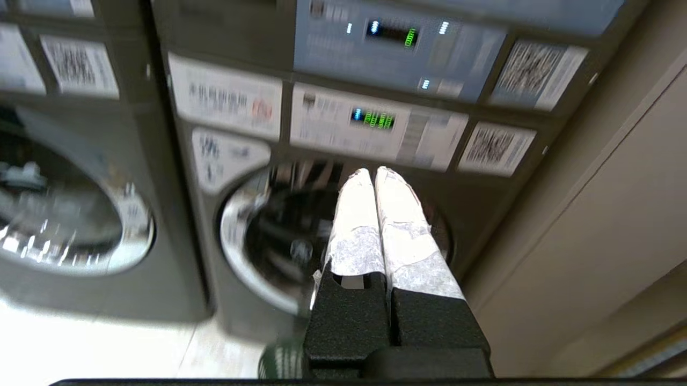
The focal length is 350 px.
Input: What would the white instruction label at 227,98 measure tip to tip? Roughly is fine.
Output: 184 millimetres
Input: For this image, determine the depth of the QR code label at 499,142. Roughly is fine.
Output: 584 millimetres
